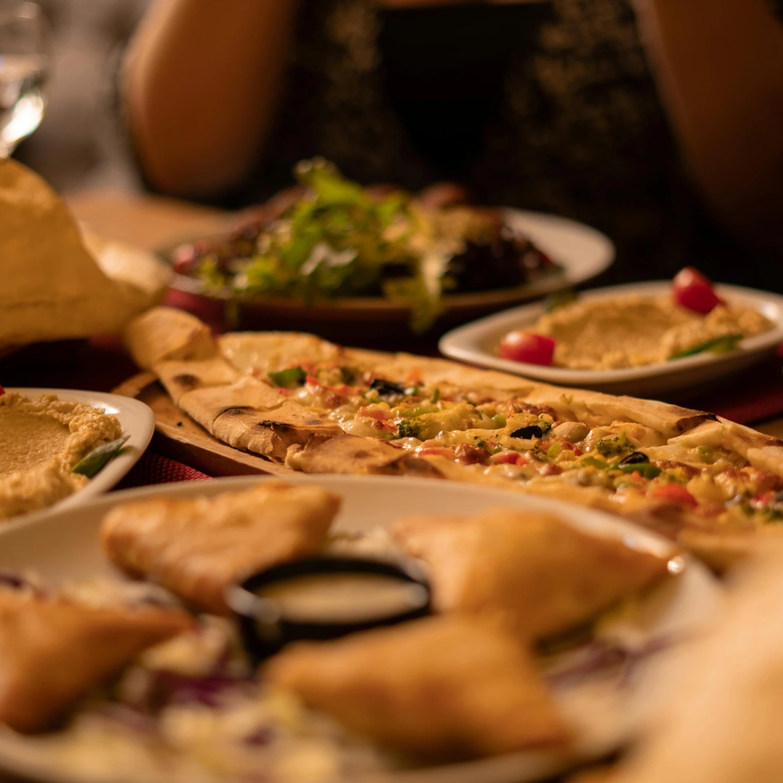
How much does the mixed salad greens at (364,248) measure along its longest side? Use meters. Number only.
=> 0.218
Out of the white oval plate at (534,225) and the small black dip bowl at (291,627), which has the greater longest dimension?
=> white oval plate
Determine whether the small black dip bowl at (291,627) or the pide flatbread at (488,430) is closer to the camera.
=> small black dip bowl
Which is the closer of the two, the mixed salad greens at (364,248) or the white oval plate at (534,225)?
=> mixed salad greens
